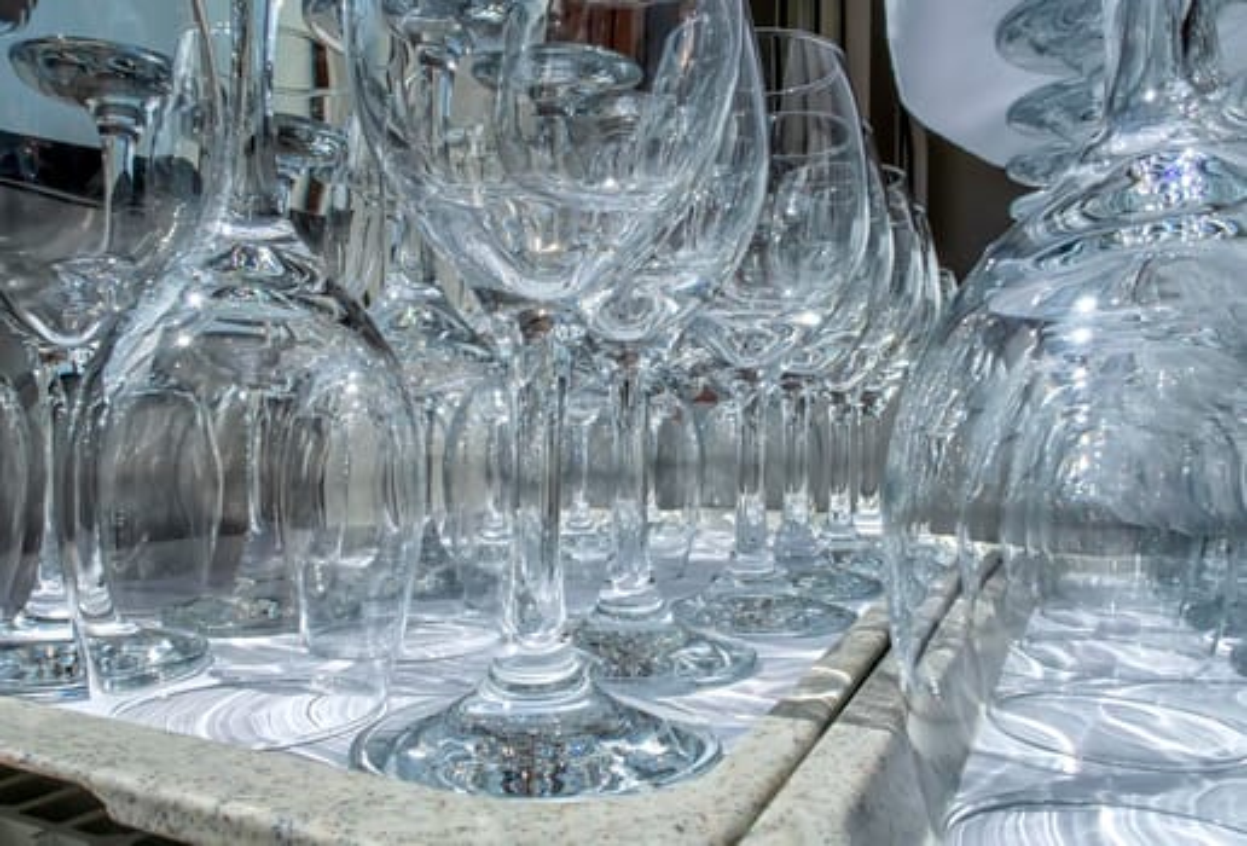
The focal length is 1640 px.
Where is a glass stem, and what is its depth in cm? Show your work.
Pixel: (535, 516)
Edges: (535, 685), (540, 313)
Size in the image = sqrt((540 - 535)^2 + (685 - 313)^2) = 372 px
Physical size ≈ 7.3 cm
Distance from the camera = focal length * physical size / size in the image = 1640 * 7.3 / 372 = 32.2 cm
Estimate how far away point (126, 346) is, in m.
0.369
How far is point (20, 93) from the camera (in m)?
0.335
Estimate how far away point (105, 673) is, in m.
0.359
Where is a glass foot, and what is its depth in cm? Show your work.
Pixel: (537, 743)
Edges: (354, 748), (716, 743)
Size in the image = sqrt((716 - 354)^2 + (748 - 743)^2) = 362 px
Physical size ≈ 6.8 cm
Distance from the camera = focal length * physical size / size in the image = 1640 * 6.8 / 362 = 30.8 cm
